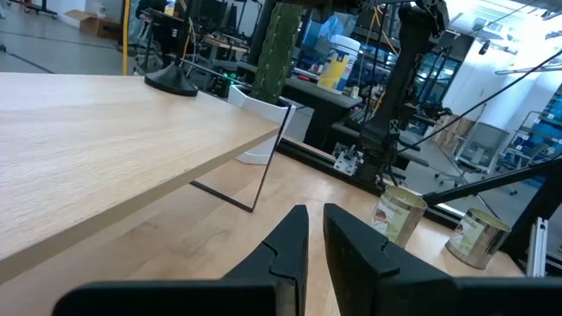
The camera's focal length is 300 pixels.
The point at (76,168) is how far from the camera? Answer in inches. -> 6.5
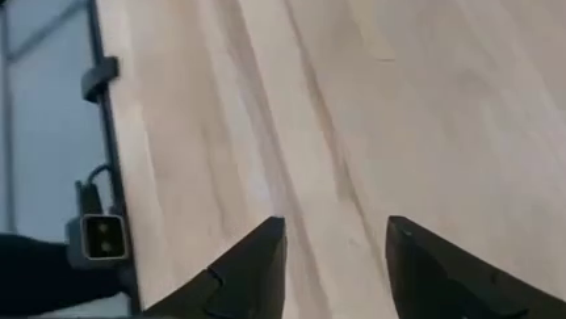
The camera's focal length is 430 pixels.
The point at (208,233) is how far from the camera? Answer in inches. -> 14.6
